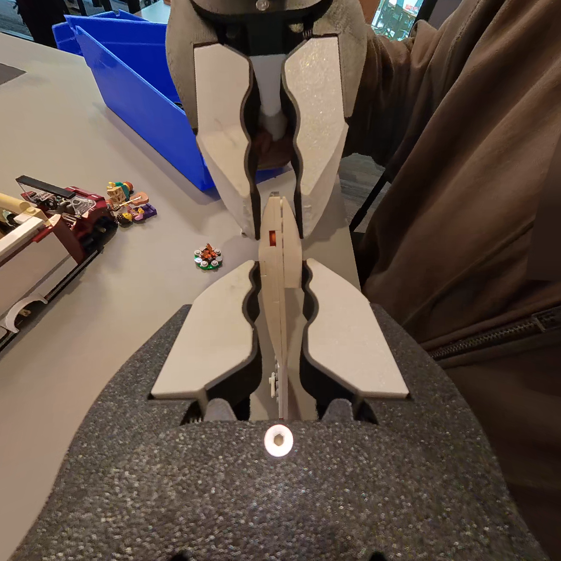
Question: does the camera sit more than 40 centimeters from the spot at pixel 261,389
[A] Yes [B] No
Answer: B

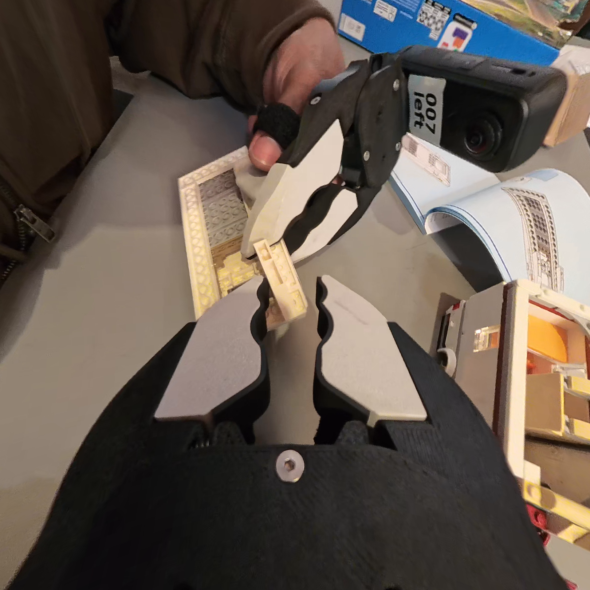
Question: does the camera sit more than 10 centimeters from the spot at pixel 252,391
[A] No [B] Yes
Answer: A

